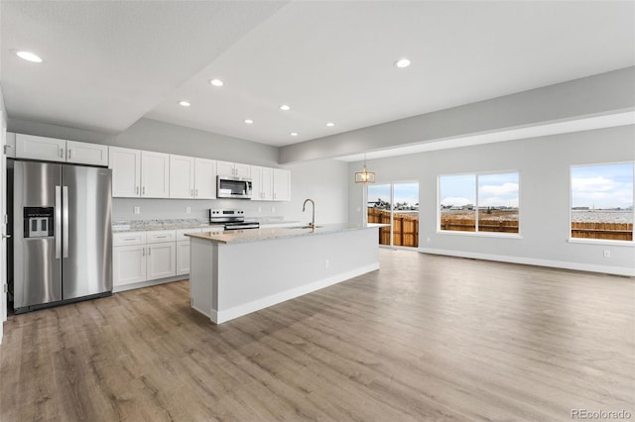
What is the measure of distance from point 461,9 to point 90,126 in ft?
15.1

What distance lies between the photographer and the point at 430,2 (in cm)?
208

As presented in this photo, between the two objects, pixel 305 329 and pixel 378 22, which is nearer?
pixel 378 22

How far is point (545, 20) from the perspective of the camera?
2.29 meters

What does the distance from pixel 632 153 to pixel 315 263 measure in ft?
20.0

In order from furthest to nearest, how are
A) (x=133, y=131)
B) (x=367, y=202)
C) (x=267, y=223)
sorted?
(x=367, y=202)
(x=267, y=223)
(x=133, y=131)

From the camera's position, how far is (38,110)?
3355 mm

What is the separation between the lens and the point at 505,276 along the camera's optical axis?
5023 millimetres

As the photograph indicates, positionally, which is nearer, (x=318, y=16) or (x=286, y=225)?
(x=318, y=16)

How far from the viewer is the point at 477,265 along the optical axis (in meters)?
5.97

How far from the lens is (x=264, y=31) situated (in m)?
2.41

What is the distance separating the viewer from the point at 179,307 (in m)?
3.44

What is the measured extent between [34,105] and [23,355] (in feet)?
8.70

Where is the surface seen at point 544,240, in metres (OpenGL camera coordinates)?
(4.79, -0.62, -5.98)

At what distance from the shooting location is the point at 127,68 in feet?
7.83

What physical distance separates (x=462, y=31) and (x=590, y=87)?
2.05 m

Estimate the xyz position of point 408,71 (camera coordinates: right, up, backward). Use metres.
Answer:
(1.00, 1.54, -3.13)

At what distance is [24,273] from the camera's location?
129 inches

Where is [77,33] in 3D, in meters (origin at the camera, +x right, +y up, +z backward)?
(-1.61, 1.20, -1.91)

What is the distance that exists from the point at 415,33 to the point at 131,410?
11.3 feet

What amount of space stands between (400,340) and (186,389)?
5.87 feet

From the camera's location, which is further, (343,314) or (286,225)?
(286,225)

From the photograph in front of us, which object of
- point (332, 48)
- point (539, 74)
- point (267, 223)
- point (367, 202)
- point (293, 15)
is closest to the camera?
point (293, 15)
